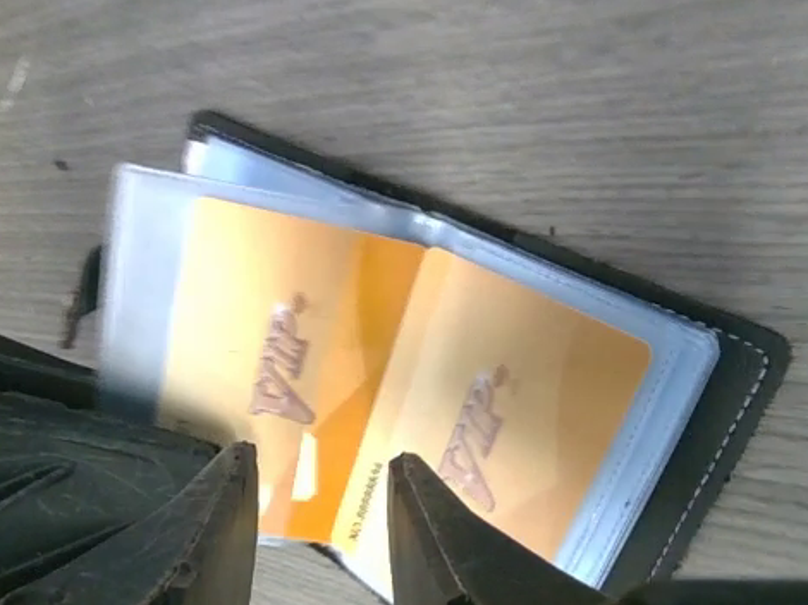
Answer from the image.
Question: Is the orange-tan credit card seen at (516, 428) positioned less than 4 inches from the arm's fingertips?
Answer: yes

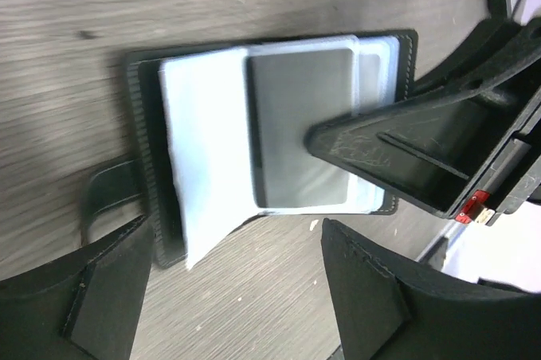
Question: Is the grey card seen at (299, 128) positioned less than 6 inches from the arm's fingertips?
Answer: yes

